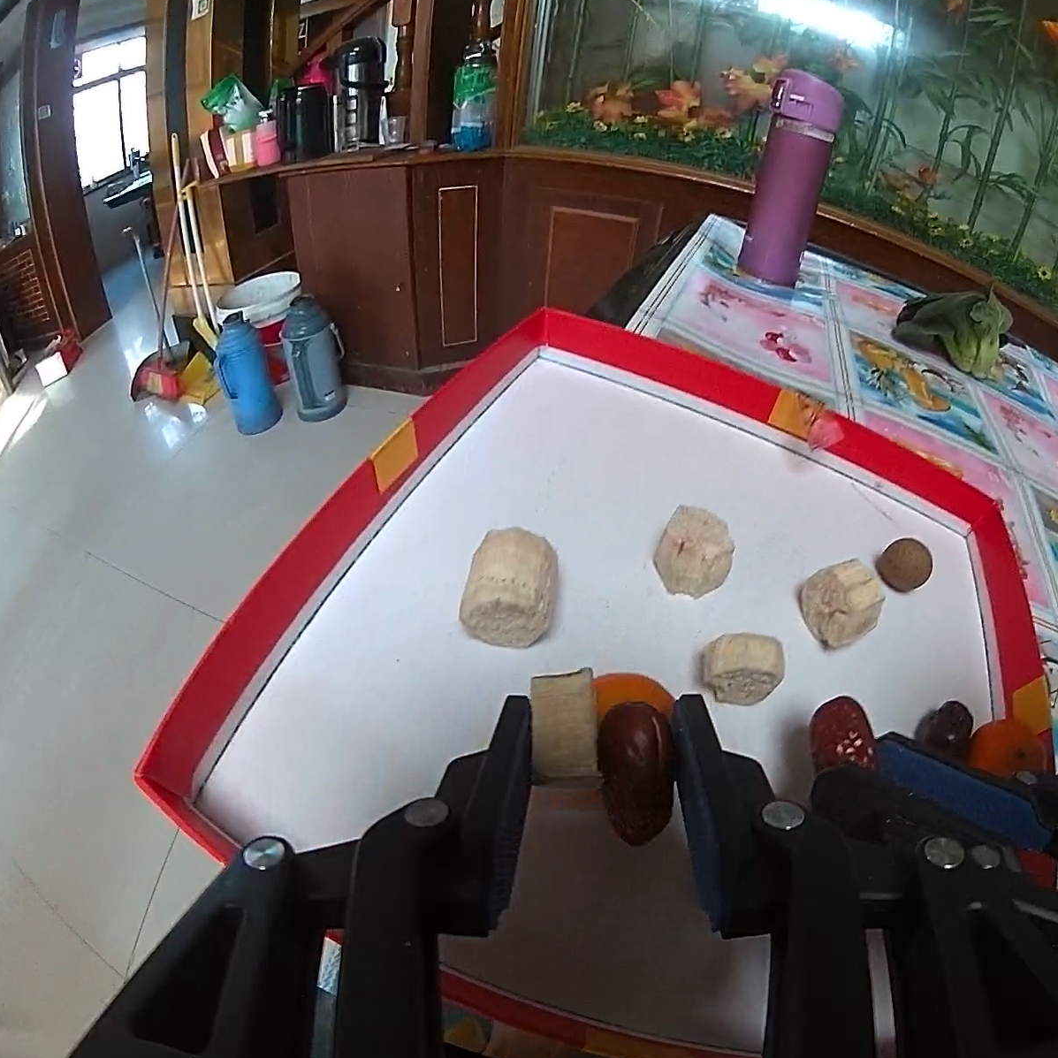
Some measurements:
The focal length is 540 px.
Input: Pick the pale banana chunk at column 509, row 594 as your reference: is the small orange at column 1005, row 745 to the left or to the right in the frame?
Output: right
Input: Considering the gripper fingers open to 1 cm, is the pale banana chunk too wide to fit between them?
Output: Yes
